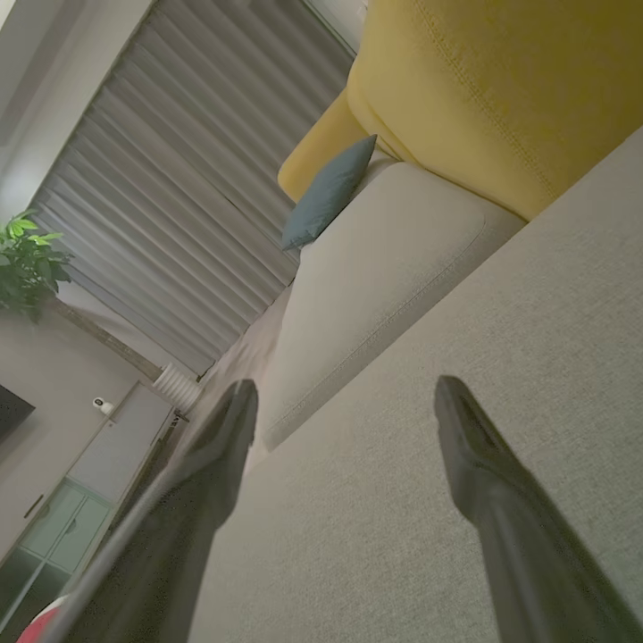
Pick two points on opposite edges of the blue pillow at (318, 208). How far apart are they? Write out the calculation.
Physical size ≈ 51.7 cm
Edge pixels: (292, 248), (366, 138)
Size in the image = sqrt((366 - 292)^2 + (248 - 138)^2) = 133 px
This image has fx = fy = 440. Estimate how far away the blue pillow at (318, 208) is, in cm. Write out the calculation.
Depth = focal length * physical size / size in the image = 440 * 51.7 / 133 = 171.0 cm
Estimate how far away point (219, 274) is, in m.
3.951
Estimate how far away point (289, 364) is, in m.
0.815
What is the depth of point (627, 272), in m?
0.265
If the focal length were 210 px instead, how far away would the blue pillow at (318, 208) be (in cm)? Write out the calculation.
Depth = focal length * physical size / size in the image = 210 * 51.7 / 133 = 81.6 cm
